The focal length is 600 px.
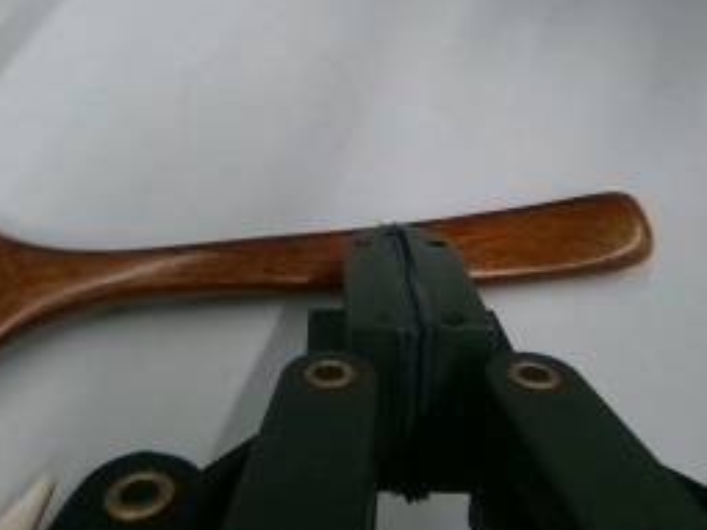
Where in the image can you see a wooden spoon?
(34,276)

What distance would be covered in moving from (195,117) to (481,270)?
0.069 meters

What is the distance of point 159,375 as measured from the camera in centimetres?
10.7

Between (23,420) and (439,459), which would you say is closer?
(439,459)

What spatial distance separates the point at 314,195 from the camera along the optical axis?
0.123 meters

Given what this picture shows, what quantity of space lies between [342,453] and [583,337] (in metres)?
0.071

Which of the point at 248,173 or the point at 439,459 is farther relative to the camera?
the point at 248,173

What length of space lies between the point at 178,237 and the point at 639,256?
0.088 meters

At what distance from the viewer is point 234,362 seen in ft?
0.356

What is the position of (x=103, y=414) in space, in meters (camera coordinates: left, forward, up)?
(0.043, 0.104, -0.026)

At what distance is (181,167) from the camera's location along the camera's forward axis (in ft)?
0.409

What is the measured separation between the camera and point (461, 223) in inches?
4.50

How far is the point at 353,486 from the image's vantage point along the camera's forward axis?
0.054 metres

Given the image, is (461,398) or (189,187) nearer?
(461,398)

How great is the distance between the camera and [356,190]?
0.124m

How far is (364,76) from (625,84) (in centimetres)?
6.0

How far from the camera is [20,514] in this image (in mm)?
95

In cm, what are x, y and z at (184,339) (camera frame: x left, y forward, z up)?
(3.1, 11.0, -1.4)
